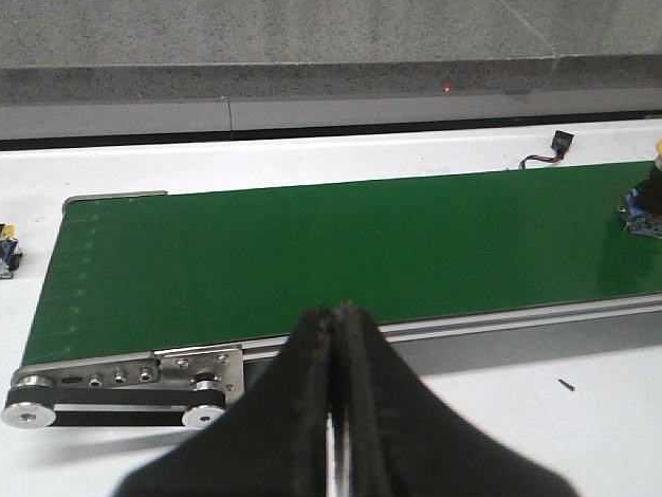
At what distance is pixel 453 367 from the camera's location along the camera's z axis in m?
0.402

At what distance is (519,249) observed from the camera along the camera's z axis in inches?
15.54

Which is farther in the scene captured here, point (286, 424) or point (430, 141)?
point (430, 141)

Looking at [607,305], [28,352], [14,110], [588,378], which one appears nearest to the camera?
[28,352]

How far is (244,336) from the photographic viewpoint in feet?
1.078

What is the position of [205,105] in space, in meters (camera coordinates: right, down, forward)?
(-0.138, -0.158, 0.566)

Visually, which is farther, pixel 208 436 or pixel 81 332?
pixel 81 332

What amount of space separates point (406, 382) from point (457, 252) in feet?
1.059

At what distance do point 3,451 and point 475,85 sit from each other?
550mm

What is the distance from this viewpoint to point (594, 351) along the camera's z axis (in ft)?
1.369

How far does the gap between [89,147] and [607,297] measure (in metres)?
0.523

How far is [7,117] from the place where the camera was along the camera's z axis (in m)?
0.538

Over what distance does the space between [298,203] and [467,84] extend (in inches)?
11.37

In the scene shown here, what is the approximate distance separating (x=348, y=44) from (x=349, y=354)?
543 mm

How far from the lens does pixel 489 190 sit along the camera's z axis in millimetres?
442

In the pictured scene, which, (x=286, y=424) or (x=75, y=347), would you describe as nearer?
(x=286, y=424)

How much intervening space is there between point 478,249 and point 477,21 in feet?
1.264

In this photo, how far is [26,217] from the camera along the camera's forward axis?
19.22 inches

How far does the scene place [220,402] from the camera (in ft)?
1.077

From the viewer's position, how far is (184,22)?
59.0 centimetres

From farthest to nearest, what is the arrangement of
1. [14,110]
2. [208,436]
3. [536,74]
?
[536,74] → [14,110] → [208,436]

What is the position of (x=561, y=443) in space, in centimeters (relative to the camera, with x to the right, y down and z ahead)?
(15.7, 13.3, 36.3)

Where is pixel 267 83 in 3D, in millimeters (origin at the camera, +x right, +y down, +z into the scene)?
(-68, -176, 546)
